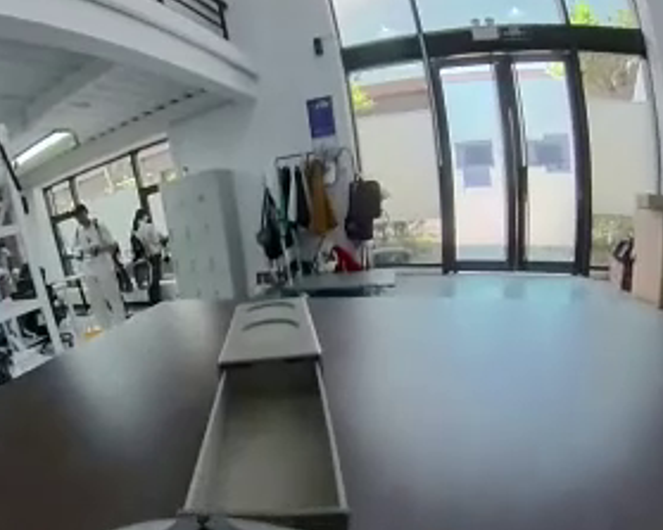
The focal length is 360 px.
Looking through the camera, the box at (272, 331) is about 0.47 meters away.
The box at (272, 331) and the spot at pixel (134, 22) are 3.03 meters apart.
The distance between the lens and the drawer at (267, 440) is 0.32 meters.
The spot at pixel (321, 203) lies at roughly 3.98 meters from the camera.
Between the spot at pixel (32, 108) and the spot at pixel (134, 22), the lens is nearest to the spot at pixel (134, 22).
Between the spot at pixel (264, 390) and the spot at pixel (312, 265), the nearer to the camera turns out to be the spot at pixel (264, 390).
